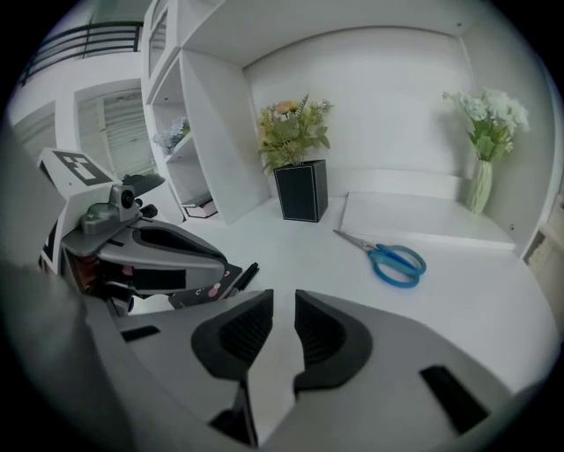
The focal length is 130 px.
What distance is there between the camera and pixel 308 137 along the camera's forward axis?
1.008 ft

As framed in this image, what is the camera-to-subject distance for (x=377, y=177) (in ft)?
1.03

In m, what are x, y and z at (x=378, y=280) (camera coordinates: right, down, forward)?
(0.111, 0.065, 0.134)

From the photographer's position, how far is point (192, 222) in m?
0.44

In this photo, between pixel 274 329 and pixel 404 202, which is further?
pixel 404 202

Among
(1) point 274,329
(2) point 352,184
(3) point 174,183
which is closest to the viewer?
(1) point 274,329

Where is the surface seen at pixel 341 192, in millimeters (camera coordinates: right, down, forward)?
(171, -100, 383)

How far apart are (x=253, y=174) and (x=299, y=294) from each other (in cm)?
40.9

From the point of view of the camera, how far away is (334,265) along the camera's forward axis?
172mm

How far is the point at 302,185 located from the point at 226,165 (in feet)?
0.75

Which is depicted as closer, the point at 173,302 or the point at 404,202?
the point at 173,302

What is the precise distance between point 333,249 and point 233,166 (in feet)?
1.11

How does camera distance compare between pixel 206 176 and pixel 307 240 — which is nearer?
pixel 307 240

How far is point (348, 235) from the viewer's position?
0.22m

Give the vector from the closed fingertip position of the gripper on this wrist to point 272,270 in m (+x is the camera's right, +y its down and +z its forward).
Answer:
(-0.011, 0.011, 0.079)

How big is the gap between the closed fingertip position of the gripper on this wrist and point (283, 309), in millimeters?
46

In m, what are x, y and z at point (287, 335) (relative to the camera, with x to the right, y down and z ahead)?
(0.002, 0.104, 0.106)

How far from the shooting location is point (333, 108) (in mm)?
284

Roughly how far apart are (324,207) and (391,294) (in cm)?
22.7

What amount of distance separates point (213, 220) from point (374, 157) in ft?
1.67

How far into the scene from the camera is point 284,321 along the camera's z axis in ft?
0.39

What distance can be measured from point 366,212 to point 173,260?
30.6 cm

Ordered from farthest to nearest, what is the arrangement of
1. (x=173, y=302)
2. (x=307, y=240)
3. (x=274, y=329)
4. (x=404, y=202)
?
(x=404, y=202), (x=307, y=240), (x=173, y=302), (x=274, y=329)

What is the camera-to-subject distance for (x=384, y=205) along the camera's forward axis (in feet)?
0.86

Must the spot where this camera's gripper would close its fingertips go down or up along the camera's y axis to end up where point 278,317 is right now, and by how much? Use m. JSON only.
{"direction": "down", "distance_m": 0.043}

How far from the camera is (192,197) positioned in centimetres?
48.1

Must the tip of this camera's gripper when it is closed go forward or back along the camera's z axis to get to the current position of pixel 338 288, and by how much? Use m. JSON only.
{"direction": "forward", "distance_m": 0.034}
